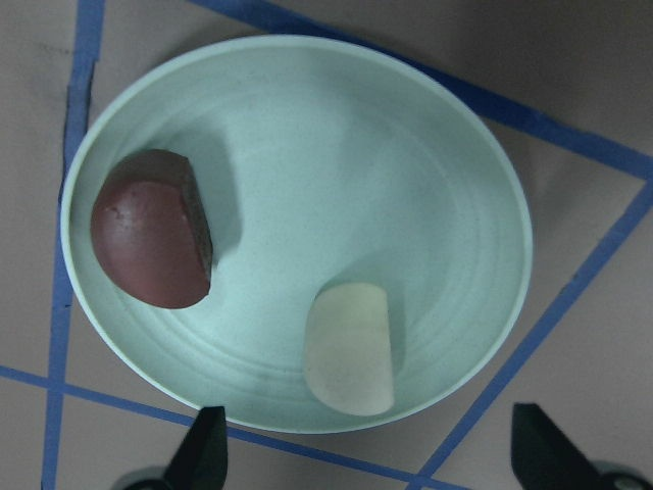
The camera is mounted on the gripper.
Question: For the log: distance between the point at 566,362 and the point at 17,280, in centimeters?
Answer: 29.4 centimeters

Question: Judging from the image, how far is the point at 317,93 from the point at 227,356, in centimeters?
Answer: 15.0 centimeters

Question: What's the camera's distance to the point at 437,163, in centimeters?
Answer: 19.4 centimeters

Question: What's the z-distance of the point at 3,145 from the camera, in centimeters?
Answer: 20.4 centimeters

Question: The point at 437,163 and the point at 3,145: distance, in centimeters?
Answer: 18.6 centimeters

Question: depth from camera for the point at 566,362
In centimeters, please.
Answer: 25.7 centimeters

Question: What's the distance from my viewpoint to the point at 317,93, in centimeters?
Answer: 18.1 centimeters

Question: Depth to the point at 17,280, please. In centimeters, please.
Answer: 24.2 centimeters

